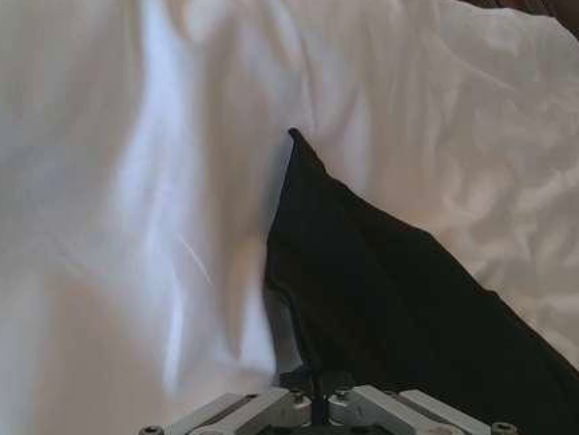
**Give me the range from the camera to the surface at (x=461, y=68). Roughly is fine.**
Estimated at 544 mm.

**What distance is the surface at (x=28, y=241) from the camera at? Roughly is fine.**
It's about 176 mm away.

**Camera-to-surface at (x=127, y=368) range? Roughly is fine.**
188 mm from the camera.

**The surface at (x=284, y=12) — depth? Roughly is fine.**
Approximately 290 mm.

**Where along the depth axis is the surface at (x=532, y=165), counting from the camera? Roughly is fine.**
It's roughly 629 mm from the lens.

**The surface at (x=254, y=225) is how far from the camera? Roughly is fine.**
Approximately 268 mm.

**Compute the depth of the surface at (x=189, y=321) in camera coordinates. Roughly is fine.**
About 213 mm.

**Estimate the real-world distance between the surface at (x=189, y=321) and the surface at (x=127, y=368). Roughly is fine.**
It comes to 33 mm.

